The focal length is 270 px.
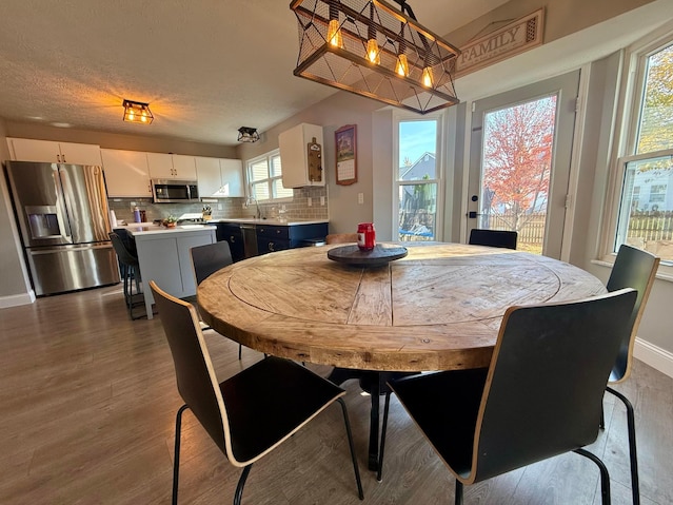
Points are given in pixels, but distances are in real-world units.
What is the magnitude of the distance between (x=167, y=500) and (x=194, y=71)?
3223 mm

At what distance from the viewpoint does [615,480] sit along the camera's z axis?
1041 mm

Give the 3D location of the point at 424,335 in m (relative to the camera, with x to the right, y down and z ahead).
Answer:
(0.21, 0.20, 0.64)

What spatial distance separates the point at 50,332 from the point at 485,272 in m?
3.63

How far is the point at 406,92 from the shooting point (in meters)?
2.51

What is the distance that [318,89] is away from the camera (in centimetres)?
315

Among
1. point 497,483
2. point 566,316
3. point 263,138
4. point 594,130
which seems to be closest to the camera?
point 566,316

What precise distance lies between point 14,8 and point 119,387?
252 centimetres

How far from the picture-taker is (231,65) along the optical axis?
2567 millimetres

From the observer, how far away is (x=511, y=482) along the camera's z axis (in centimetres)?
105

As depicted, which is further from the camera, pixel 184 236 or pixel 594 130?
pixel 184 236

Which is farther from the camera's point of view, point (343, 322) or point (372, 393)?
point (372, 393)

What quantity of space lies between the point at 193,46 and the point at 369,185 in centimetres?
200

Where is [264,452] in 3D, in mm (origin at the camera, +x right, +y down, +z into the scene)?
(-189, 528, 719)

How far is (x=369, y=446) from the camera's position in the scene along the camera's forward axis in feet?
3.89

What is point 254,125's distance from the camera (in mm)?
4405

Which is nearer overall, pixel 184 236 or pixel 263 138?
pixel 184 236

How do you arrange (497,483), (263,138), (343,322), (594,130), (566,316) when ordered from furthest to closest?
(263,138), (594,130), (497,483), (343,322), (566,316)

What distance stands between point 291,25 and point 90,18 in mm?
1370

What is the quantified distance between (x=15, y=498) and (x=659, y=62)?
392cm

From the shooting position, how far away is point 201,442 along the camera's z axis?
1296mm

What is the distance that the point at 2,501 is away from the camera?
1.05 m

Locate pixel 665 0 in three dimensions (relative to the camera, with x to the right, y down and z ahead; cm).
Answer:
(162, -124, 133)
